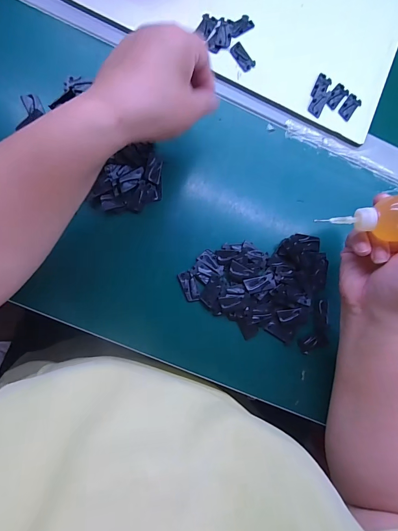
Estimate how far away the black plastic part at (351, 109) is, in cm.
38.0
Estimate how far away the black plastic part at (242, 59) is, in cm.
36.7
